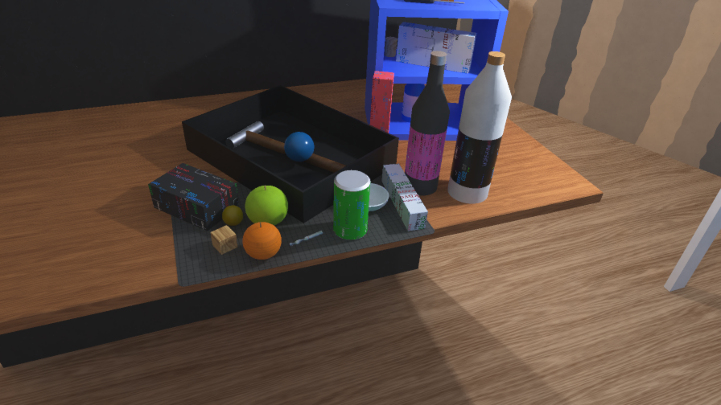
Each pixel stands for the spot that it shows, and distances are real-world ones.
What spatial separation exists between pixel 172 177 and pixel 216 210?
0.401 feet

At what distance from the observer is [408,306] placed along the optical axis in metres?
2.05

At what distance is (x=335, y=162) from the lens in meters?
1.12

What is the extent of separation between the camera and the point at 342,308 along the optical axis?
2.02 m

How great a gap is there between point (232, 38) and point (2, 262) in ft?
2.61

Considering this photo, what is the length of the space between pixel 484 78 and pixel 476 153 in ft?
0.48

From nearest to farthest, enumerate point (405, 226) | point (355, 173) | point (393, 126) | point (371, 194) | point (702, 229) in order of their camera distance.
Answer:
point (355, 173) → point (405, 226) → point (371, 194) → point (393, 126) → point (702, 229)

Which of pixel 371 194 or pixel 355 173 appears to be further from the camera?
pixel 371 194

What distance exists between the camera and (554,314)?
2.05m

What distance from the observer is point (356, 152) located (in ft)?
3.96

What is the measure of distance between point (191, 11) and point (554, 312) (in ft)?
5.71

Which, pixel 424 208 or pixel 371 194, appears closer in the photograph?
pixel 424 208

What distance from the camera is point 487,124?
3.119 feet

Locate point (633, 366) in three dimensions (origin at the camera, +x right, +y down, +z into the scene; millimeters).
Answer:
(1022, 613, 1861)

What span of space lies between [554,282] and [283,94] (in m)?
1.51

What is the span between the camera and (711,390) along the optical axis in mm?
1792

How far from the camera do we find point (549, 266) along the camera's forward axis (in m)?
2.28

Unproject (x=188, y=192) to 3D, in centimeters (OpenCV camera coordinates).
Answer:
(-32.8, -1.9, 95.1)

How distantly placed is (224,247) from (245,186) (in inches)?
8.34

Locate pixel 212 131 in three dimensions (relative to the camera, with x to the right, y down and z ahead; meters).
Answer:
(-0.361, -0.174, 1.216)

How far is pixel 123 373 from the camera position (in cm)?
174.0

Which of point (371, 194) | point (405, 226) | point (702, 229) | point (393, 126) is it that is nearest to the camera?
point (405, 226)
